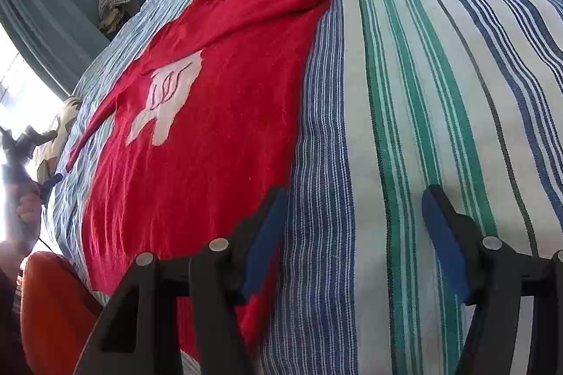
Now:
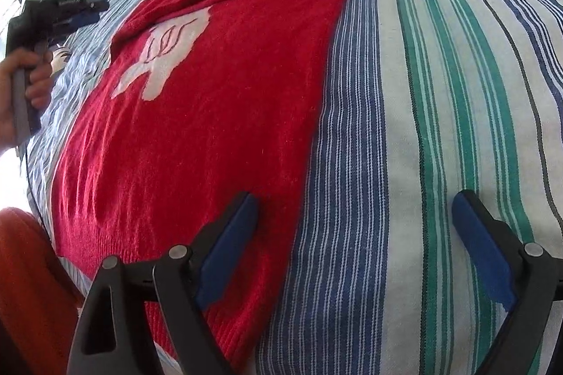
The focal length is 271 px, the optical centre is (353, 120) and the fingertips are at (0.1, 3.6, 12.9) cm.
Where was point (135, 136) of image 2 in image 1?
[150, 178]
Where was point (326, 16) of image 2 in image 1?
[298, 50]
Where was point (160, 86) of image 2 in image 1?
[166, 131]
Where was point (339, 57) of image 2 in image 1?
[308, 89]
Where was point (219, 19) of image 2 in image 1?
[210, 63]
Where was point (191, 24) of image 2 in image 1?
[186, 69]
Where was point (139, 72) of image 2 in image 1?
[147, 119]
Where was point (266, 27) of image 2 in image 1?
[249, 67]
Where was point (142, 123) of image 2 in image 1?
[154, 166]
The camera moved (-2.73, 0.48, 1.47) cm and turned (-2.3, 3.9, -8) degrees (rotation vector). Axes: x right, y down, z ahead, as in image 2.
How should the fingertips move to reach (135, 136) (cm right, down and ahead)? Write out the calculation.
In image 1: (150, 178)
Lens distortion: too large to triangulate
Depth by eye ≈ 14.8 cm
Right of the camera ≈ -15.6 cm
Down from the camera ≈ 1.2 cm
From the fingertips = (right, down, depth) − fingertips = (-15.6, 1.2, 14.8) − (0.1, 3.6, 12.9) = (-15.7, -2.4, 1.9) cm
Between the fingers? no
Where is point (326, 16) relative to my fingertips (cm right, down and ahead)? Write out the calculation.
In image 1: (298, 50)
Lens distortion: small
Without the rotation = (298, 50) rotated by (2.3, -3.9, 8) degrees = (289, 29)
Shift in x = 289 − 326 = -37 px
Pixels from centre = 289 − 353 = -64 px
Depth = (focal length × move right − pixels from centre × move ahead) ÷ shift = (271 × (-2.73) − (-64) × 1.47) ÷ (-37) = (-739.83 − (-94.08)) ÷ (-37) = -645.75 ÷ (-37) = 17.5 cm
Right of the camera ≈ -1.8 cm
Down from the camera ≈ -7.2 cm
From the fingertips = (right, down, depth) − fingertips = (-1.8, -7.2, 17.5) − (0.1, 3.6, 12.9) = (-1.9, -10.8, 4.6) cm
Between the fingers? no
